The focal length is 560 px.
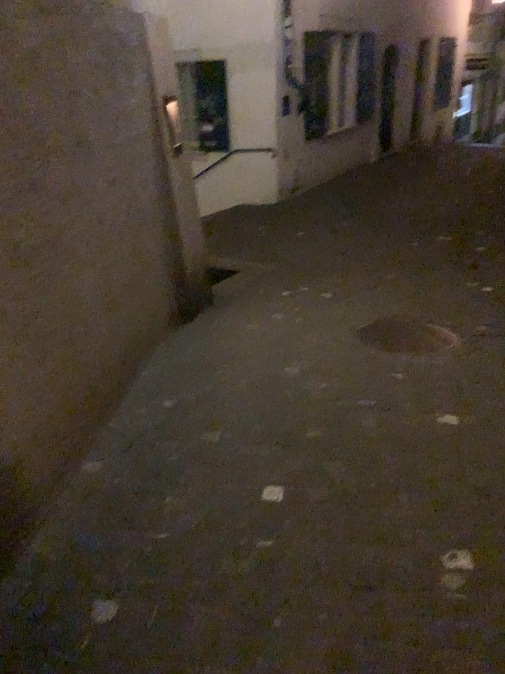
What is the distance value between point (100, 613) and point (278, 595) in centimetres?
56

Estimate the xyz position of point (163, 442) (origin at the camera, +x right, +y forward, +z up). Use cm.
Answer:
(-43, 272, -55)

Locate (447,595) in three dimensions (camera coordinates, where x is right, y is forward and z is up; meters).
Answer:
(0.63, 1.81, -0.85)

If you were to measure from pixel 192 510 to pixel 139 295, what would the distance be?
5.88 feet

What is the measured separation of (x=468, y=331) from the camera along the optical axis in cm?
433

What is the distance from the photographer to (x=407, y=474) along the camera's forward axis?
8.09 feet

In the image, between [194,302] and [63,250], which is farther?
[194,302]

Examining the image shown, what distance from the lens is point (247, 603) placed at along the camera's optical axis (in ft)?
5.79

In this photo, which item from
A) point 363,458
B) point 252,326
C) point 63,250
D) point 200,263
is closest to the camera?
point 63,250

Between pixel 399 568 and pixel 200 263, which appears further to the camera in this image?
pixel 200 263

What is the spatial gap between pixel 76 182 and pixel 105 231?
45cm

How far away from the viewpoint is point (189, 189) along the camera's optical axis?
475 cm

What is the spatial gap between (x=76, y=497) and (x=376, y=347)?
2.38m

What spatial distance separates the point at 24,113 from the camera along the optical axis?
6.74 ft

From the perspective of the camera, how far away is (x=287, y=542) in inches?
80.0

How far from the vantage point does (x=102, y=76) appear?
116 inches

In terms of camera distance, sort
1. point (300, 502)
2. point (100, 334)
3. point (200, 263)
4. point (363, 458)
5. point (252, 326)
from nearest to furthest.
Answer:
point (300, 502) < point (363, 458) < point (100, 334) < point (252, 326) < point (200, 263)

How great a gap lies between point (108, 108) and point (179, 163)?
1.52m

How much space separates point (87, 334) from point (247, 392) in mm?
1012

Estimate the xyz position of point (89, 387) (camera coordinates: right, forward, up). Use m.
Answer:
(-0.78, 2.70, -0.28)

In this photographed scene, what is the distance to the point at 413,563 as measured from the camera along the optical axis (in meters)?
1.95

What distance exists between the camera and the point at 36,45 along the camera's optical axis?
214 centimetres

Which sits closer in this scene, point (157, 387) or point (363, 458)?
point (363, 458)
